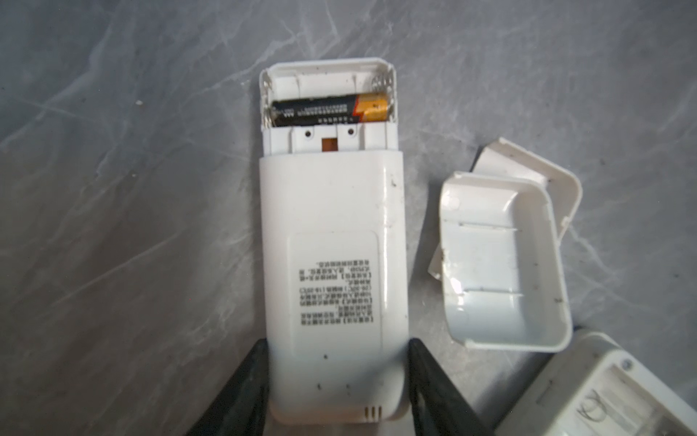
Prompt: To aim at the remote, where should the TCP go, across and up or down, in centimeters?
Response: 0.2 centimetres left, 4.5 centimetres up

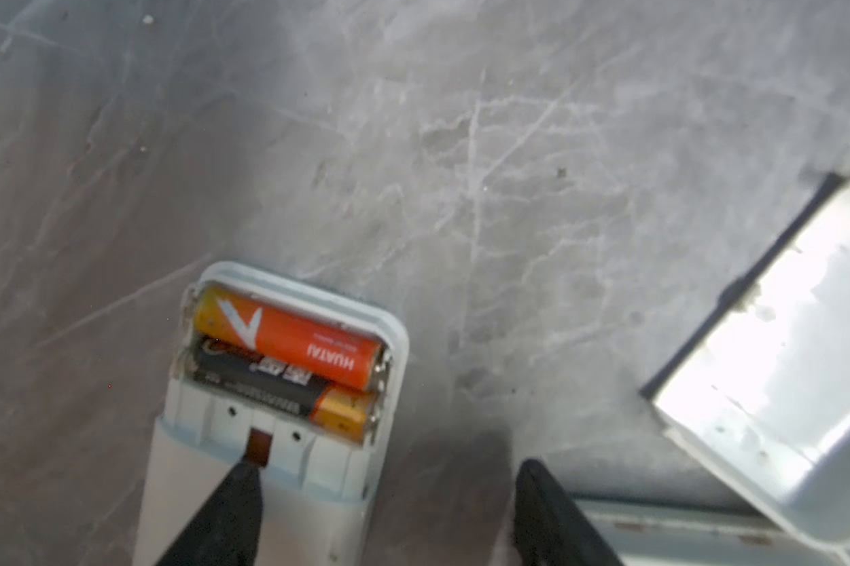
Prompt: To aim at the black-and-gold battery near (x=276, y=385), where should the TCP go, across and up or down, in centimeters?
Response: 2.4 centimetres left, 1.4 centimetres up

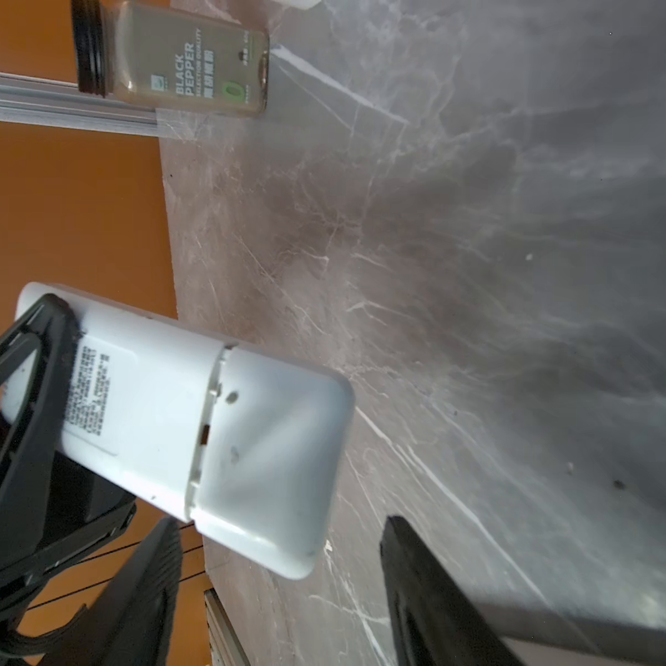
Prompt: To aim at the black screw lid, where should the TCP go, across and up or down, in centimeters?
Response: 9.4 centimetres left, 11.9 centimetres up

